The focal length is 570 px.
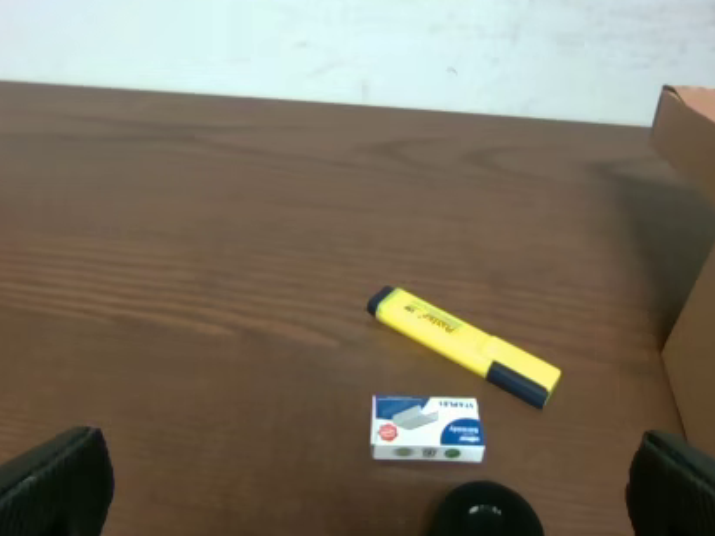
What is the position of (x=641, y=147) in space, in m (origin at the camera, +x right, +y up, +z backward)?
(0.279, 0.119, -0.548)

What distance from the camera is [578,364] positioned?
1.062ft

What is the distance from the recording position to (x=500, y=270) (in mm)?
389

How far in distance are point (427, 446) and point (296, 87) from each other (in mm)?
453

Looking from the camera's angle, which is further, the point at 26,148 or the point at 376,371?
the point at 26,148

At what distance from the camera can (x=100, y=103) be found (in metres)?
0.597

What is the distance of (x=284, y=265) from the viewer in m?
0.389

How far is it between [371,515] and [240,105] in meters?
0.466

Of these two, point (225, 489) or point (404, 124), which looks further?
point (404, 124)

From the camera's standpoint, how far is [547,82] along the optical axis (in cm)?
57.2

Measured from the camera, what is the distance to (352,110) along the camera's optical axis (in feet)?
1.959

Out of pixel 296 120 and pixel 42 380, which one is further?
pixel 296 120

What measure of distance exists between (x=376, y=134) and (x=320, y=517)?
0.389 m

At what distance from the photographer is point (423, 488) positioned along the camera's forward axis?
0.262 meters

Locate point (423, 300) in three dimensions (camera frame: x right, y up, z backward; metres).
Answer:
(0.043, -0.021, -0.366)

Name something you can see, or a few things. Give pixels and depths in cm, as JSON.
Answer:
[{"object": "yellow highlighter", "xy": [465, 341], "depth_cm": 31.6}]

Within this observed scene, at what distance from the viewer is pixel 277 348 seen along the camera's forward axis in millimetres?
329

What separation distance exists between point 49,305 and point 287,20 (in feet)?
1.200
